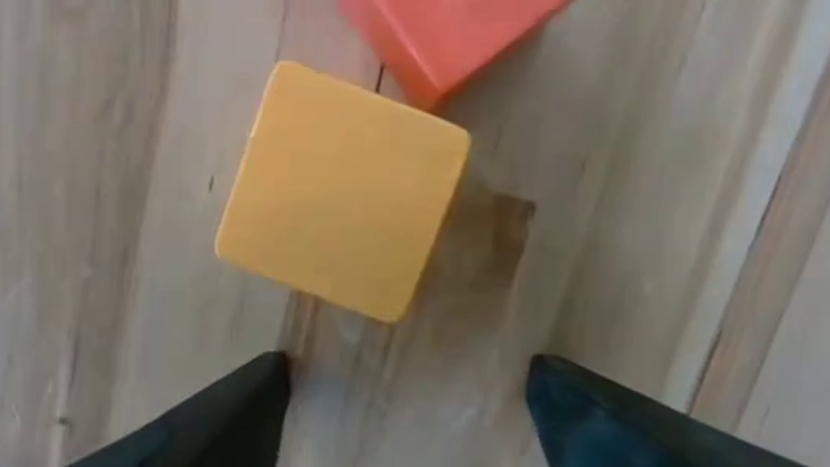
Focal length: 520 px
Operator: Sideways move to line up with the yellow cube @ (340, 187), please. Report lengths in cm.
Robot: 1.4 to the left
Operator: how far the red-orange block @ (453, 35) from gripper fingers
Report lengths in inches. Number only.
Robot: 2.6
